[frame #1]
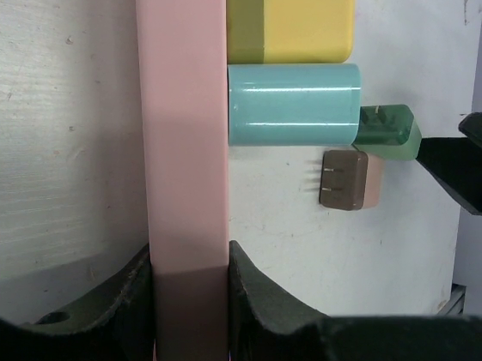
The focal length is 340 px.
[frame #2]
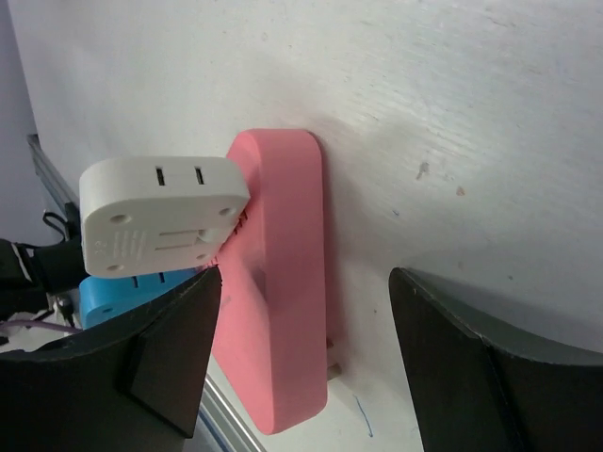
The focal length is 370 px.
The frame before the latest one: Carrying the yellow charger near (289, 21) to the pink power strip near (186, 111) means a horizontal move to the left in the frame.
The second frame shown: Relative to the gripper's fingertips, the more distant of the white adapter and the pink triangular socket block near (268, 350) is the white adapter.
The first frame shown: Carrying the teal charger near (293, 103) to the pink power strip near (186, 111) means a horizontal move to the left in the frame.
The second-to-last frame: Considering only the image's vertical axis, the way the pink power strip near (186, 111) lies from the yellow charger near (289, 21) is down.
